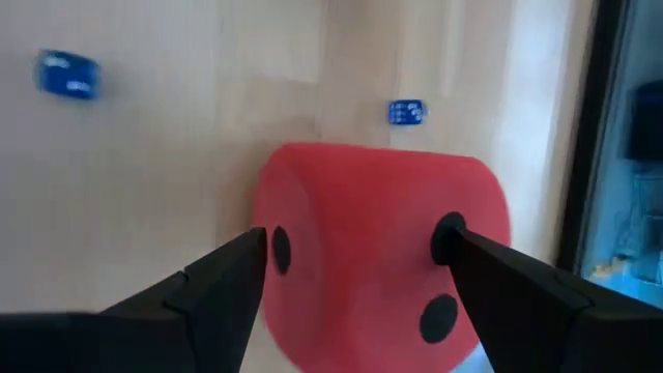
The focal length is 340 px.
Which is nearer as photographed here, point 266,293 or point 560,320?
point 560,320

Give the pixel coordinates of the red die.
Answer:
(384, 249)

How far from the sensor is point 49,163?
0.391 feet

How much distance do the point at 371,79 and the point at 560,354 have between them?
5.74 inches

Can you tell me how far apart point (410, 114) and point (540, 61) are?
13.8 cm

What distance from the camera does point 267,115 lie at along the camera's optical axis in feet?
0.506

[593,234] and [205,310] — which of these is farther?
[593,234]

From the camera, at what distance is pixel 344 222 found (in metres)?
0.094

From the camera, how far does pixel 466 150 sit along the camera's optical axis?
221 millimetres

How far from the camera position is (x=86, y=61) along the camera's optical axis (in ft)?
0.374

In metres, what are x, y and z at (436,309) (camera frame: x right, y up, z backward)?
(0.034, -0.039, -0.105)

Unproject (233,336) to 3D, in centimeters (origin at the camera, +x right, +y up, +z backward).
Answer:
(-2.3, -3.6, -7.9)

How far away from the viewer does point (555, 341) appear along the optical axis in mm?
64

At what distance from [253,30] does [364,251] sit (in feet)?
0.356

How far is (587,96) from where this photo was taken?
0.888ft

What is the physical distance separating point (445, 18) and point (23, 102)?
0.202 m

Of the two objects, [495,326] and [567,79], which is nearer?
[495,326]

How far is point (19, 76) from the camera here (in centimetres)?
11.2
